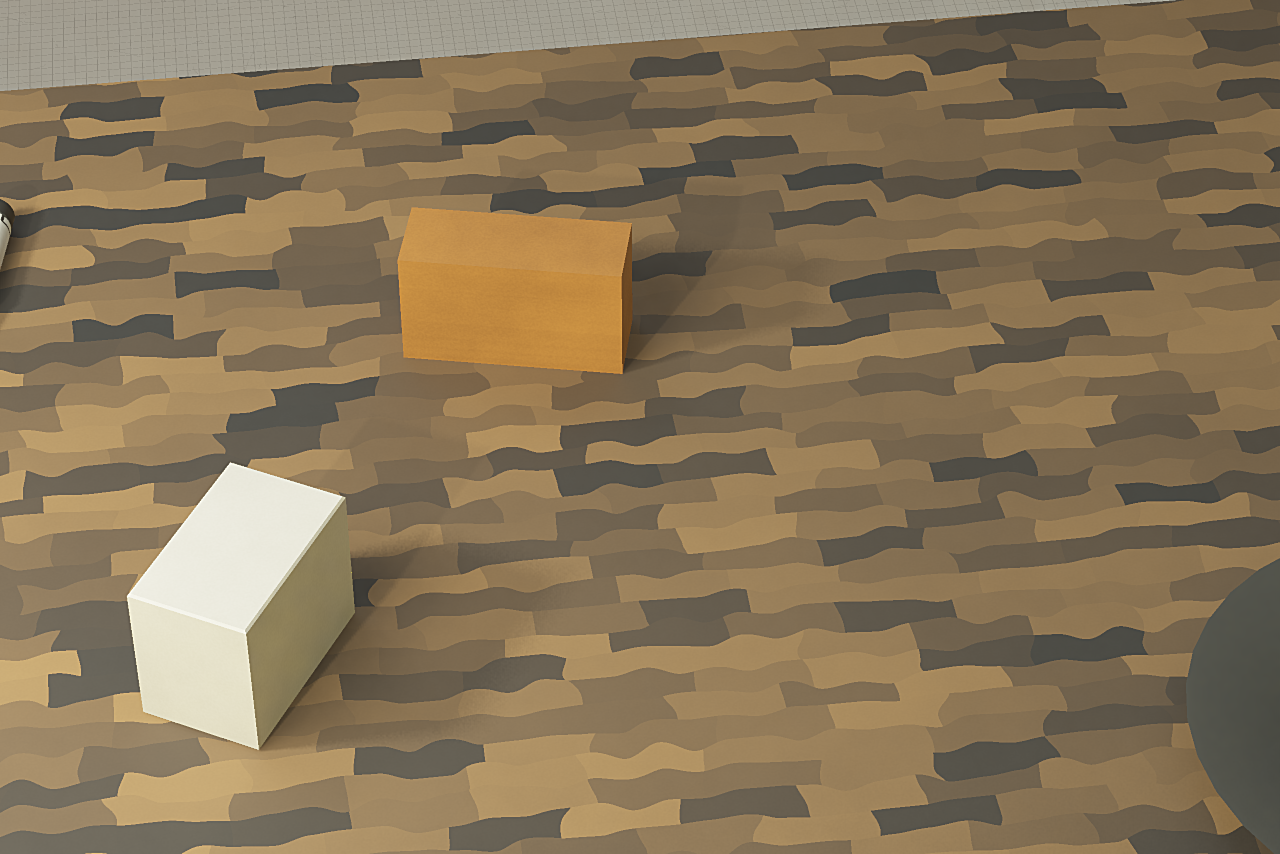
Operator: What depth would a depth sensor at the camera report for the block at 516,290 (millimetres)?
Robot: 1245 millimetres.
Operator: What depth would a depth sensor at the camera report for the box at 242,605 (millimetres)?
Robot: 1099 millimetres.
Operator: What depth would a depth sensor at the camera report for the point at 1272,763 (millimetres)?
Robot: 1108 millimetres.
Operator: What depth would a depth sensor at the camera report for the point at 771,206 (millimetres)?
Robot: 1339 millimetres.
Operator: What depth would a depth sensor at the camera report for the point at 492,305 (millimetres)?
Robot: 1251 millimetres.
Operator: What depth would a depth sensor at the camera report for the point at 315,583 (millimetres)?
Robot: 1133 millimetres.
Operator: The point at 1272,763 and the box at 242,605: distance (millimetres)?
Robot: 332 millimetres.
